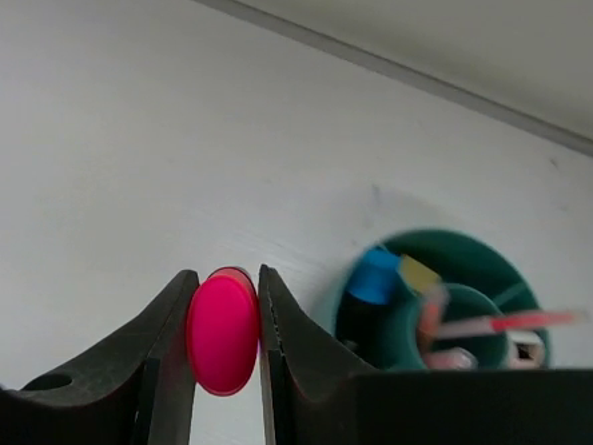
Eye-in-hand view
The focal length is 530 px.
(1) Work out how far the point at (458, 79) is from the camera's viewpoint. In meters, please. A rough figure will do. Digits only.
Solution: 0.52
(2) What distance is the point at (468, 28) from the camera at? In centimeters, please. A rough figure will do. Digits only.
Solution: 46
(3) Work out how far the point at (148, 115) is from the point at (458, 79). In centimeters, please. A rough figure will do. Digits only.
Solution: 30
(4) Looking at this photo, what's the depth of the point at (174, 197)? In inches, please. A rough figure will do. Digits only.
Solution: 17
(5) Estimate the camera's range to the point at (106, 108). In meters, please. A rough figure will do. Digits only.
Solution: 0.46
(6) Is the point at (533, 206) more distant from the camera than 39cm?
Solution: Yes.
